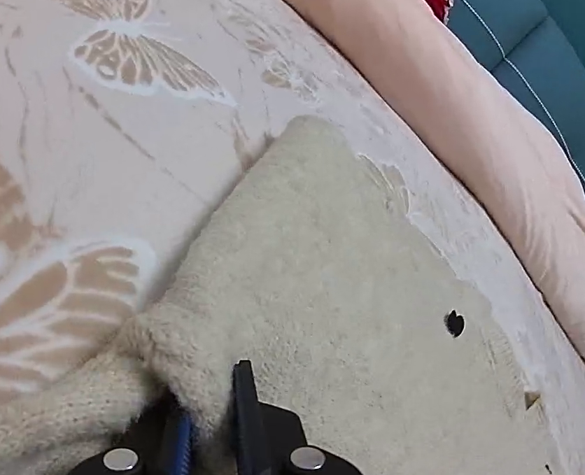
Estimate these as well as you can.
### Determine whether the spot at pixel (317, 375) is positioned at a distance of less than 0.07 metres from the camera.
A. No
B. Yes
A

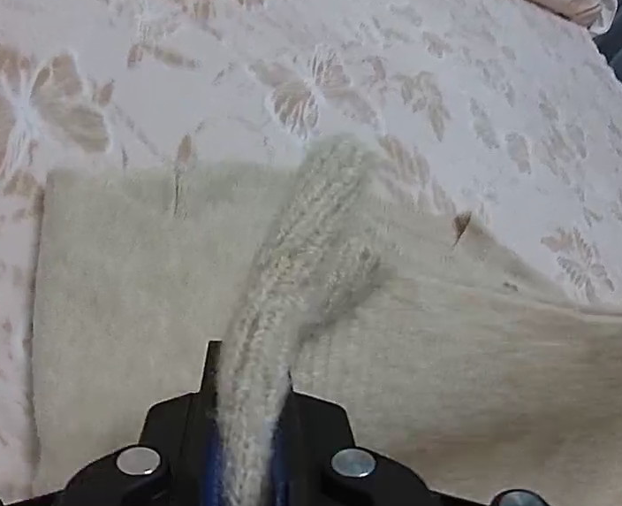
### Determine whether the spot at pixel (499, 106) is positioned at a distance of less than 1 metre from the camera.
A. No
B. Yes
B

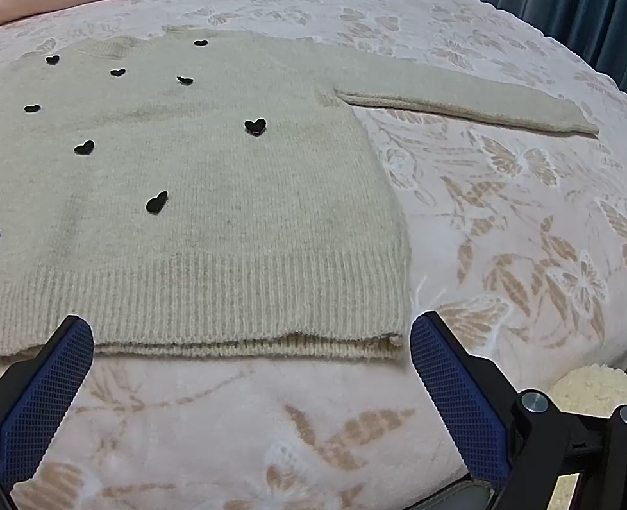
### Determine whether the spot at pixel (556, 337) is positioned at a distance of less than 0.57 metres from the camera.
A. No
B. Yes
B

